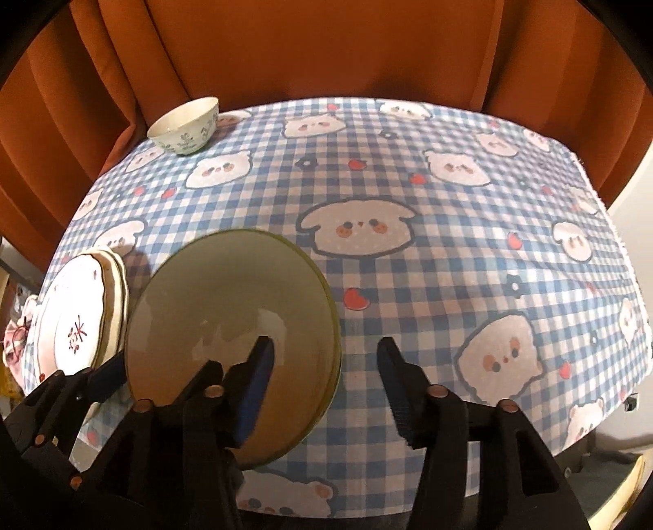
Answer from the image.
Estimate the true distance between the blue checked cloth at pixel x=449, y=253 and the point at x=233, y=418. About 23.3 centimetres.
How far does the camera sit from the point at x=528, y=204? About 26.3 centimetres.
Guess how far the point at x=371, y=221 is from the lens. About 24.8 centimetres.
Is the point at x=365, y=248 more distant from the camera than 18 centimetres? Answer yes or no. Yes.
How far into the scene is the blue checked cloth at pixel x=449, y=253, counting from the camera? About 22.8 centimetres.
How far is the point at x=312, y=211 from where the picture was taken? About 25.7 centimetres.
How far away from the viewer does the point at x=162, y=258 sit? About 23.8 centimetres.
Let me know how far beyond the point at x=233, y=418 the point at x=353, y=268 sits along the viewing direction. About 15.9 centimetres.
